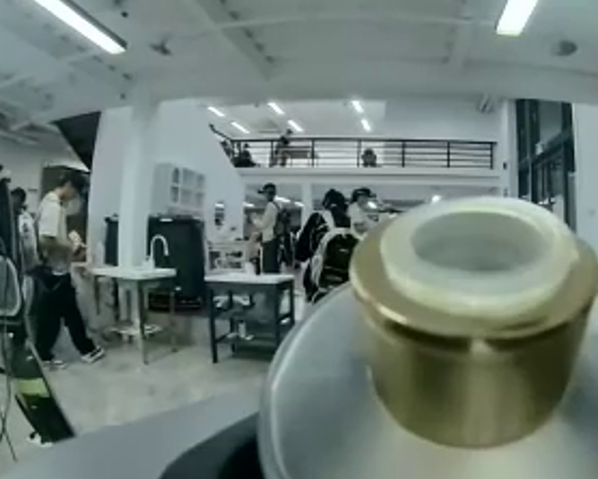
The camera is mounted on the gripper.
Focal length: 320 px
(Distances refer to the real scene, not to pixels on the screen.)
Q: How far from the point at <306, 33> is the point at <375, 3>?
A: Roughly 0.72 m.
Q: How far is the point at <278, 331> from where the picture was taken?
A: Roughly 2.94 m.
Q: Find out if the point at <306, 33> is farther than 2 m from the camera
(Y/N)
A: Y.
Q: What's the camera's distance to the point at <246, 282>?
A: Roughly 2.93 m.
Q: what's the gap in depth from the point at <244, 22> to the point at <265, 334>
A: Roughly 1.00 m.
